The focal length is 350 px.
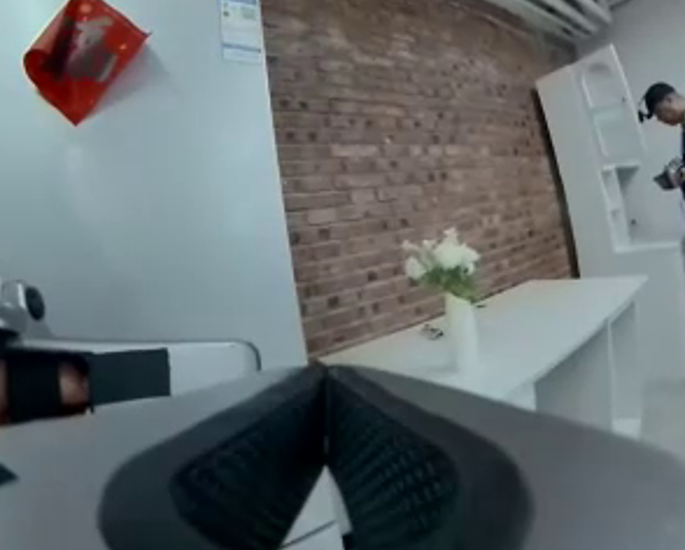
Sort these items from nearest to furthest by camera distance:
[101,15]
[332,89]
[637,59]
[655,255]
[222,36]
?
[101,15], [222,36], [332,89], [655,255], [637,59]

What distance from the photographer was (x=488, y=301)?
1518 mm

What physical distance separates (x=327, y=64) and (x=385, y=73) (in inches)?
11.39

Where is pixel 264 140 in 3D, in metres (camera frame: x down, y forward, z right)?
(-0.183, 0.455, -0.109)

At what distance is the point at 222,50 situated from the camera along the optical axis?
41.5 cm

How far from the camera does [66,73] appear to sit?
0.305 m

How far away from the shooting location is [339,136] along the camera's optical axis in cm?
120.6

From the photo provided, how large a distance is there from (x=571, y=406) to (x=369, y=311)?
906mm

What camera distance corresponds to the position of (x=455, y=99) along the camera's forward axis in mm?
1539

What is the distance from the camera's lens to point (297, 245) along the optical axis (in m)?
1.133

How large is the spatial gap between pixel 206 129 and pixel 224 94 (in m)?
0.061

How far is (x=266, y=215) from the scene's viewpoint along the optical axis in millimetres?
461

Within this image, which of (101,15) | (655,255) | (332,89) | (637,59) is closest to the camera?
(101,15)

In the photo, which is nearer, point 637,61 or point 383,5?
point 383,5

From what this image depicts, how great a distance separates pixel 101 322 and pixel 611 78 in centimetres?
239.0

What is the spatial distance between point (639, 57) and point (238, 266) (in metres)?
3.532

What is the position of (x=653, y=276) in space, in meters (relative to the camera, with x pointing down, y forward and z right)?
(0.097, 1.620, 1.701)

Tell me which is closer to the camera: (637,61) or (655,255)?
(655,255)

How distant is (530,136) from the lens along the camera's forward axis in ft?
6.173

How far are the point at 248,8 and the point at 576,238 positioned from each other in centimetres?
222.0

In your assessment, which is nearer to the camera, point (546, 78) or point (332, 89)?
point (332, 89)

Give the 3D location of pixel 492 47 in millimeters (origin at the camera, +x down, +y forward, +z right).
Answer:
(-1333, 1754, 943)

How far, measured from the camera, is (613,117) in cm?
156.9
